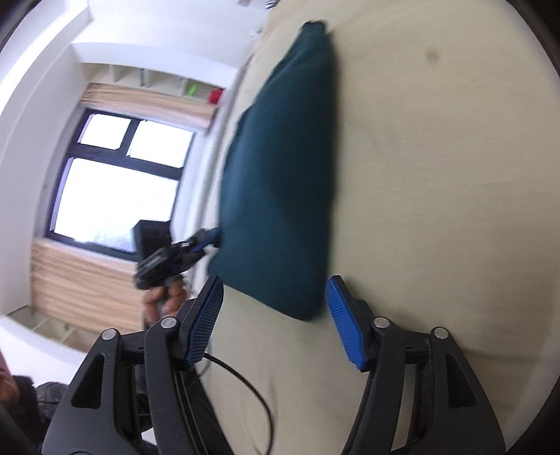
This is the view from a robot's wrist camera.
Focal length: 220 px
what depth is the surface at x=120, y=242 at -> 195.8cm
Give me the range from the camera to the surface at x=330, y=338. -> 11.9cm
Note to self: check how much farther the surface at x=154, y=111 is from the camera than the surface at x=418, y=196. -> 182.3cm
